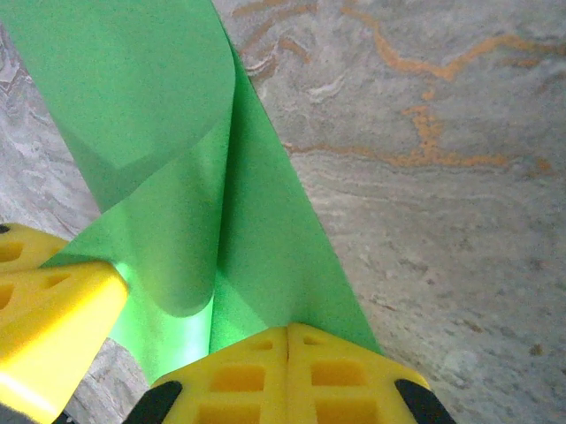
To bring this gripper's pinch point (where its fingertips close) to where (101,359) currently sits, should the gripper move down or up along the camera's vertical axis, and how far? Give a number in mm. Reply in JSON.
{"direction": "down", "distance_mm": 56}

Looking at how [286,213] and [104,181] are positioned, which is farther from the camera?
[104,181]

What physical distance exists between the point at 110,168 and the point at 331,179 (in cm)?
9.5

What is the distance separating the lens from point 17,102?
0.177 metres

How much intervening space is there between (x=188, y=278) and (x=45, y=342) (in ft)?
0.121

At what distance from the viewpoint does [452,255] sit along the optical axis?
0.202 ft

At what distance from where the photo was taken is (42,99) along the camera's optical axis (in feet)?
0.510

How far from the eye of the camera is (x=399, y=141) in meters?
0.062

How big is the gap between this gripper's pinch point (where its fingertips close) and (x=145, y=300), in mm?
46

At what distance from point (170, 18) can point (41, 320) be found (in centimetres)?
8.1

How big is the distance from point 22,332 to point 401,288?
0.086 metres

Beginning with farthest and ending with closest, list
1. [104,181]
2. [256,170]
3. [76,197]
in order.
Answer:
[76,197], [104,181], [256,170]

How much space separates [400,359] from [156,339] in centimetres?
7.9

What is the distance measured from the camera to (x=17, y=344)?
78 mm

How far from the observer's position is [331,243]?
78mm

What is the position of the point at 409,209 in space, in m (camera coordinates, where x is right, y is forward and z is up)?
(0.023, 0.064, 0.000)

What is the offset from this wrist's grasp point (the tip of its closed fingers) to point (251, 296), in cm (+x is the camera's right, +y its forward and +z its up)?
(-1.0, 0.4, 1.2)

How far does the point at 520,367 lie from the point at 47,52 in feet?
0.587

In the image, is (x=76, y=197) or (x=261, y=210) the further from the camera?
(x=76, y=197)

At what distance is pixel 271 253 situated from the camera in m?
0.088

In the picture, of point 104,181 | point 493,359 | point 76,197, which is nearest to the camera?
point 493,359

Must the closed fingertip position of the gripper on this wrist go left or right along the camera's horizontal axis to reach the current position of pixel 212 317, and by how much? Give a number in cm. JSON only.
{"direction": "left", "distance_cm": 2.4}

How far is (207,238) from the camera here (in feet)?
0.312

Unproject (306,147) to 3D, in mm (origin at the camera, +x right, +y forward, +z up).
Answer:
(5, 75, 14)

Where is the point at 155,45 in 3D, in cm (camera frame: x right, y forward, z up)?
(-3.5, 9.4, 4.6)

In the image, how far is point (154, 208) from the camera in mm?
90

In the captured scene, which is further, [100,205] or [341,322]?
[100,205]
